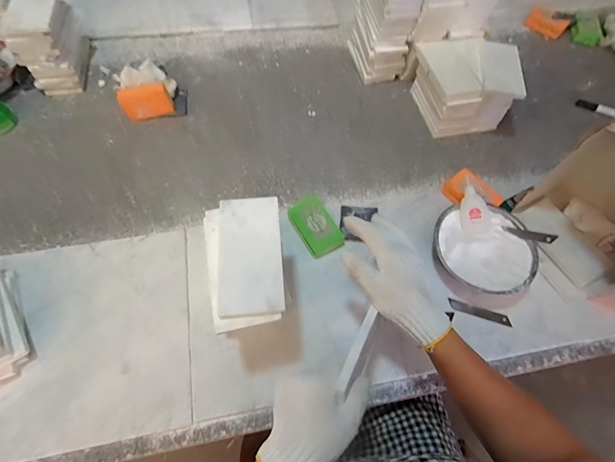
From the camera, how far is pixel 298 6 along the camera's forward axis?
896 mm

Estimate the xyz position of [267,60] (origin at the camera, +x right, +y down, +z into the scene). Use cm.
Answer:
(-9.7, -41.7, 81.7)

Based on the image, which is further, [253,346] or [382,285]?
[253,346]

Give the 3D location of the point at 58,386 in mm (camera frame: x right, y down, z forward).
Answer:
(-352, 220, 472)

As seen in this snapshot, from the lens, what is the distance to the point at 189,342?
0.505 m

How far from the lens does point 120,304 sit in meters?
0.521

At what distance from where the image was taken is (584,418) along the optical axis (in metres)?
1.257

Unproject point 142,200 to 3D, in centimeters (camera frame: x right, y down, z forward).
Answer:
(-30.7, -5.6, 62.3)

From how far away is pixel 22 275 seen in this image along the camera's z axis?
53.7 cm

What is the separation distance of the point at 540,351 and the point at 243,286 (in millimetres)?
479

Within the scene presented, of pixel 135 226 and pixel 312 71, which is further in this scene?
pixel 312 71

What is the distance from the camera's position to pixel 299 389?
33.9 cm

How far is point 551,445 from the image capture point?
33.1 centimetres

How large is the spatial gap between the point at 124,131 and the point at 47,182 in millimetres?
173

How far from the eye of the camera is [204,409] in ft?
1.535

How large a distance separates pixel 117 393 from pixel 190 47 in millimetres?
777

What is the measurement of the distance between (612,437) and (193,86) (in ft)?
5.975

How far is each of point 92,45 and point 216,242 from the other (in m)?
0.750

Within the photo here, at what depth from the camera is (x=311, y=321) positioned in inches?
20.37

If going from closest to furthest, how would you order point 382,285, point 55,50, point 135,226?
1. point 382,285
2. point 135,226
3. point 55,50

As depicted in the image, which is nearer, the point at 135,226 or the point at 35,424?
the point at 35,424

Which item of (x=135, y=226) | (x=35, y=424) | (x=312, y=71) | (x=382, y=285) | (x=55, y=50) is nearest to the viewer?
(x=382, y=285)

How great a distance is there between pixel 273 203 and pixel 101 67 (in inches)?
25.62
